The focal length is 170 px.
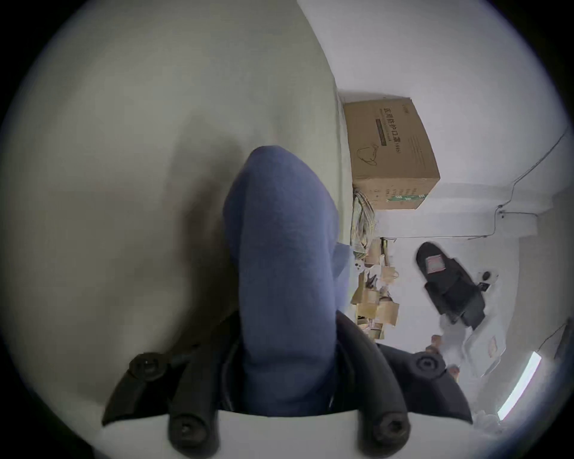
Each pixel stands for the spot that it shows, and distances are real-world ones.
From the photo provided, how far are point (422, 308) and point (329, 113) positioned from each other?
3.197 m

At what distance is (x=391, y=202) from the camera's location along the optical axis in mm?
995

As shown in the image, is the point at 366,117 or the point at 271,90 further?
the point at 366,117

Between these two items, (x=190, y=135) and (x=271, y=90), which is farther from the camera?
(x=271, y=90)

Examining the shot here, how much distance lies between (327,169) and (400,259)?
295.1cm

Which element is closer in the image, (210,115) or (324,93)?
(210,115)

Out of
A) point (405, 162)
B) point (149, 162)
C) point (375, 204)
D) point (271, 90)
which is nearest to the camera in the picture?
point (149, 162)

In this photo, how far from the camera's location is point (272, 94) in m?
0.120

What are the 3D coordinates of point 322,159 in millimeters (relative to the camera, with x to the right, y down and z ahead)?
(57, -116, 260)

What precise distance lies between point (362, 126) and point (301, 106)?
0.885 m

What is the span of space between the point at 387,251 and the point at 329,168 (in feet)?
9.254

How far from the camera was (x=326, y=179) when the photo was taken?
0.929 feet

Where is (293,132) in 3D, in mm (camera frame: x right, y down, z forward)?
(6, -102, 159)

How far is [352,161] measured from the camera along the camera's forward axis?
2.677 feet

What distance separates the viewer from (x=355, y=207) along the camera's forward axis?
74.9cm

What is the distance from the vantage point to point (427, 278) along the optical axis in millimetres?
132

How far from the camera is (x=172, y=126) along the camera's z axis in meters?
0.052

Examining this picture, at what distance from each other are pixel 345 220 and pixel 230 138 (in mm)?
470

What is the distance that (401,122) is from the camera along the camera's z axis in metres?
0.714

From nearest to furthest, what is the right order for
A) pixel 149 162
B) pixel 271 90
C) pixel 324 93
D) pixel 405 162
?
pixel 149 162 < pixel 271 90 < pixel 324 93 < pixel 405 162

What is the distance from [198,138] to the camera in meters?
0.065

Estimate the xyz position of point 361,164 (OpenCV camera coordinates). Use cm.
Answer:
(38.6, -34.3, 79.3)

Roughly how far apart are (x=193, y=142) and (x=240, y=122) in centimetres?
4.1
